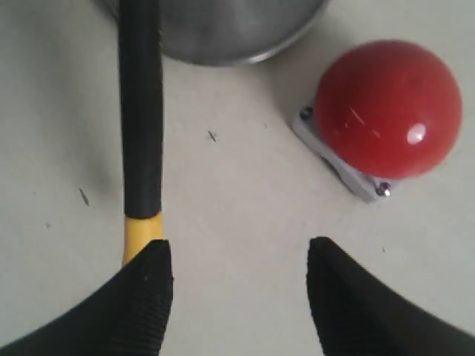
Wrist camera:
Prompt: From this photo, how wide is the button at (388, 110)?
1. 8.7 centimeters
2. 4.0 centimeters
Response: 1.

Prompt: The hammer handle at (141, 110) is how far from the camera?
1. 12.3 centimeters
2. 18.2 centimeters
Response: 2.

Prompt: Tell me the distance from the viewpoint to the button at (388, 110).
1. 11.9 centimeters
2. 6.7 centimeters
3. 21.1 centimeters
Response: 3.

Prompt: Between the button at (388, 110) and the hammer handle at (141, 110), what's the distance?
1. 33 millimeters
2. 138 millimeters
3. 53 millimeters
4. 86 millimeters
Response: 2.

